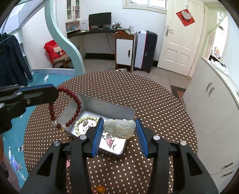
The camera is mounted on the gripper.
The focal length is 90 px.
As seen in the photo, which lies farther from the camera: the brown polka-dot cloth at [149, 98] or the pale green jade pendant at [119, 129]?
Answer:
The brown polka-dot cloth, I'd say.
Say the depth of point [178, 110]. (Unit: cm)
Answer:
It's about 26.1 centimeters away.
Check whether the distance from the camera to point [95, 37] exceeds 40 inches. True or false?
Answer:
True.
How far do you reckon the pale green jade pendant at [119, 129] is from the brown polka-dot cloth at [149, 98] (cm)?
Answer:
It's about 21.2 centimeters.
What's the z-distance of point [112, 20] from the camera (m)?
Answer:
The camera is 1.447 meters from point [112, 20].
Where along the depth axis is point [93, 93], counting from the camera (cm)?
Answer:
Point [93, 93] sits about 30.9 centimeters away.
